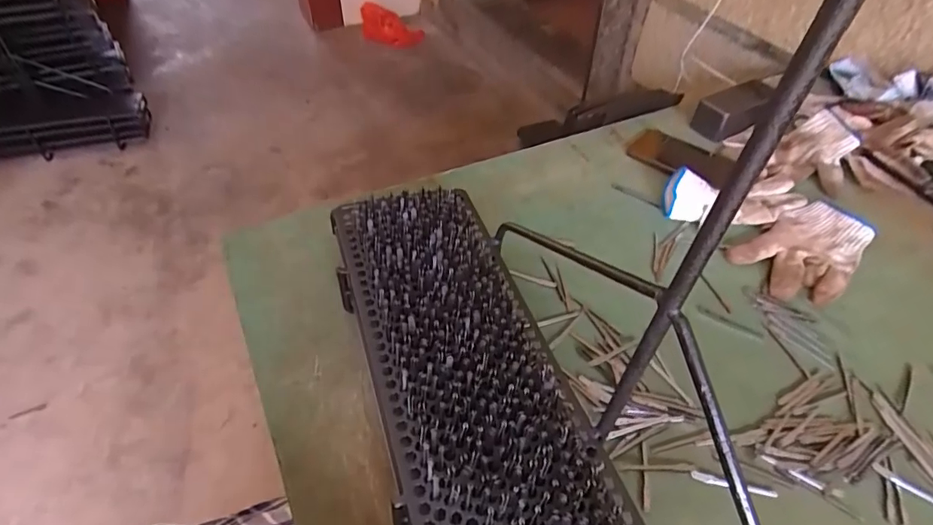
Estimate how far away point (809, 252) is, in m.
0.575
